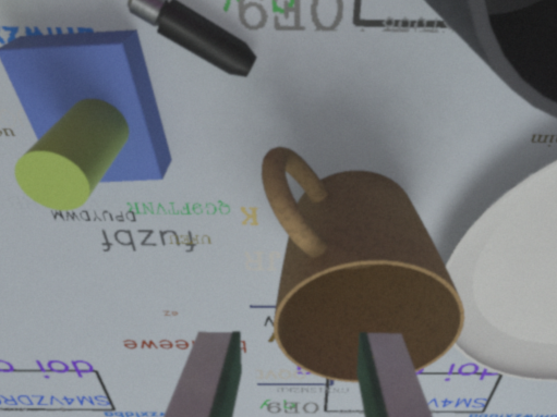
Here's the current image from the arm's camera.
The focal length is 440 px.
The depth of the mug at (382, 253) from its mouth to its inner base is 7.2 centimetres.
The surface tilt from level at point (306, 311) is 85 degrees.
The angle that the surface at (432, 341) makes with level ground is 87 degrees.
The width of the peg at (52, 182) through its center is 2.6 centimetres.
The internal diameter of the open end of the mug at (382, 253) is 8.0 centimetres.
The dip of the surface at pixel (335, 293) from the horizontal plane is 84 degrees.
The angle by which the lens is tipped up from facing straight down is 37 degrees.
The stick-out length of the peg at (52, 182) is 4.6 centimetres.
